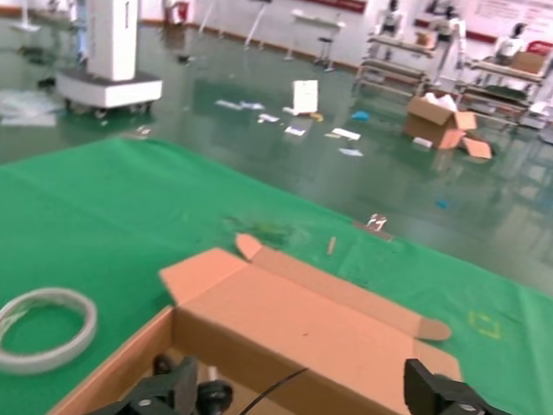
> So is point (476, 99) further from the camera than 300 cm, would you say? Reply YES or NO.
YES
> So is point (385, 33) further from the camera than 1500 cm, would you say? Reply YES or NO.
NO
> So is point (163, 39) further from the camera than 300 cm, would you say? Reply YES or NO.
YES
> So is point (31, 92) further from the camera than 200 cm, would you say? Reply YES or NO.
YES
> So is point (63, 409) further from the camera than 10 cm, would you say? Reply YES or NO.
YES
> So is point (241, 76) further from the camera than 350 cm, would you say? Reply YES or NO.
YES
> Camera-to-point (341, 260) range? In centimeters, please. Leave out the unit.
58
